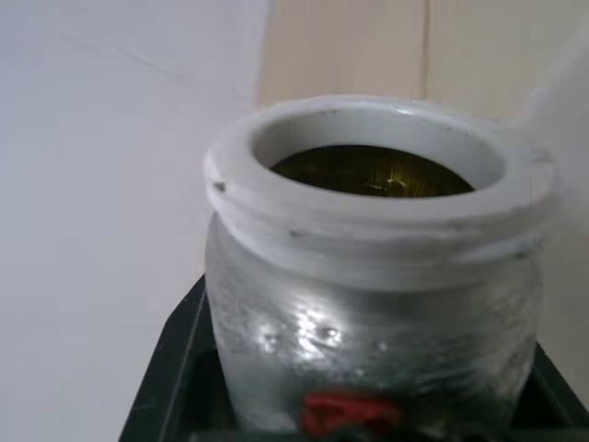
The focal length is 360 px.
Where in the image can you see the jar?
(377, 277)

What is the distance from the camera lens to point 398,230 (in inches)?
3.25

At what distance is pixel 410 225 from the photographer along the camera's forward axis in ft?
0.275

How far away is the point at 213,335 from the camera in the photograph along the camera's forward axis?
6.4 centimetres

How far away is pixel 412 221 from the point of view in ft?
0.279

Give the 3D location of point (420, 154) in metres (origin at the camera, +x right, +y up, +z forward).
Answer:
(0.024, 0.013, 0.068)

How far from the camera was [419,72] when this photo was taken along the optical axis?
0.247 meters

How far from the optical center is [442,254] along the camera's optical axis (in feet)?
0.259

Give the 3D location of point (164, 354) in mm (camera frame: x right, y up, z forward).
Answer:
(-22, -22, 60)

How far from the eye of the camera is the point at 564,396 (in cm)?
6.3

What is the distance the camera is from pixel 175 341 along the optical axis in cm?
6.2
